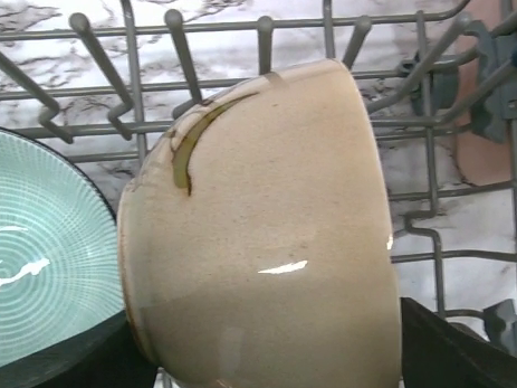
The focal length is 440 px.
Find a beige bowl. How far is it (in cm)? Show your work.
Position in the image: (259, 284)
Edges: (123, 271), (391, 242)
Span in the image = √((391 - 123)² + (271 - 242)²) = 270 px
Physical span ≈ 6.4 cm
Depth = focal length · physical span / span in the image = 440 · 6.4 / 270 = 10.4 cm
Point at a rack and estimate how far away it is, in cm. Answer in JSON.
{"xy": [425, 77], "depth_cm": 20.2}
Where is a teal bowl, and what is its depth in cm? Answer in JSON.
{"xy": [29, 273], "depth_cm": 18.6}
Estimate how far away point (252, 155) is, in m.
0.10
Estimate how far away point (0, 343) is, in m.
0.18
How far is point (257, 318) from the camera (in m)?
0.10
